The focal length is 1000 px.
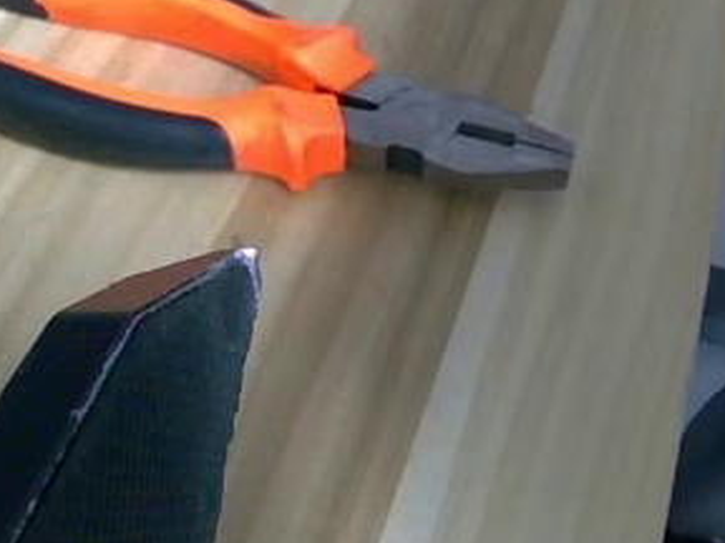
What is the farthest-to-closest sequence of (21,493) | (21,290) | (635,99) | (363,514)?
1. (635,99)
2. (21,290)
3. (363,514)
4. (21,493)

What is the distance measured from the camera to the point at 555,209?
229 millimetres

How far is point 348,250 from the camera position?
224 mm

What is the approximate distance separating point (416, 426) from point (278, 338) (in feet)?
0.113

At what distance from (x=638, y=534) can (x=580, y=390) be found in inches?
1.23

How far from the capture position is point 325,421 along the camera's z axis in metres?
0.202

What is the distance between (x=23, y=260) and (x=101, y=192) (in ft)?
0.073

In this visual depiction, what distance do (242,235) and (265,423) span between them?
46 millimetres

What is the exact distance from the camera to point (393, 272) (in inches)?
8.67

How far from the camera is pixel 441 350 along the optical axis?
21.0 cm

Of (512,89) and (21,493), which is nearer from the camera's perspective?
(21,493)

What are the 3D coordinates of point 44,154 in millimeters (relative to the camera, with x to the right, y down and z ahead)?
(-72, -27, 238)

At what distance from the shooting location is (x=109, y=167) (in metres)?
0.236

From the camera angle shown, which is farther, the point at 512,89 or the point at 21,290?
the point at 512,89

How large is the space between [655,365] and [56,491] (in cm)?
16.1

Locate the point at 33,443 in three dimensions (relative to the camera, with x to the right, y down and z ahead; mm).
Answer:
(-21, 11, 70)

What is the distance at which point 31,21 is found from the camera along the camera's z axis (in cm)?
26.2

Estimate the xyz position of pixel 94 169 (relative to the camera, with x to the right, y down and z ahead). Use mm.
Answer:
(-60, -24, 236)

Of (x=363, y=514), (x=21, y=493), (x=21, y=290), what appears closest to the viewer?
(x=21, y=493)

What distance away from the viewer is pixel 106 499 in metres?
0.073

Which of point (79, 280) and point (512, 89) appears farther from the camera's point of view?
point (512, 89)

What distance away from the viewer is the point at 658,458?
196 millimetres

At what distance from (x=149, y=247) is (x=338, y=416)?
0.189 feet
